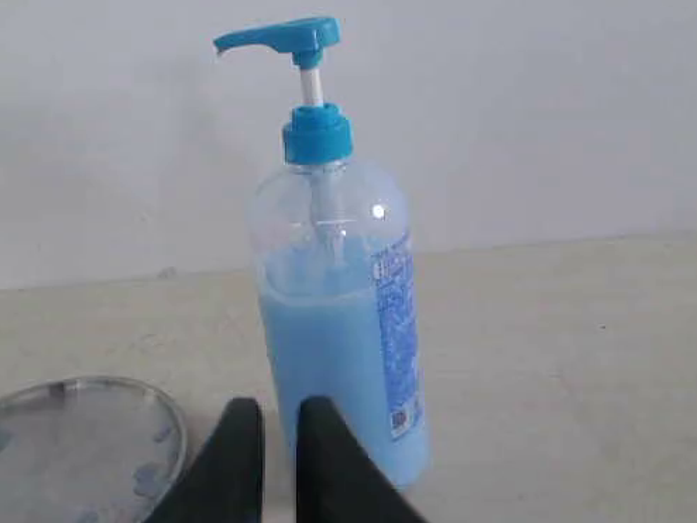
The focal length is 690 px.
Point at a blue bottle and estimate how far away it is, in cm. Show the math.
Location: (339, 240)
Opposite edges: (256, 269), (411, 243)
Size in pixels = √((411 − 256)² + (269 − 243)²) = 157 px
Physical size ≈ 8.4 cm
Distance from the camera = focal length × physical size / size in pixels = 690 × 8.4 / 157 = 36.9 cm
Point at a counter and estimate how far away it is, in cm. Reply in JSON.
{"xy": [586, 402], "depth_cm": 46.4}
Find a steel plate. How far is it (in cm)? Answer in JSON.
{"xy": [51, 474], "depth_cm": 48.2}
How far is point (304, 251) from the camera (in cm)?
35.6
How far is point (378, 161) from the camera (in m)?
0.68
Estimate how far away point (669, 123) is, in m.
0.63
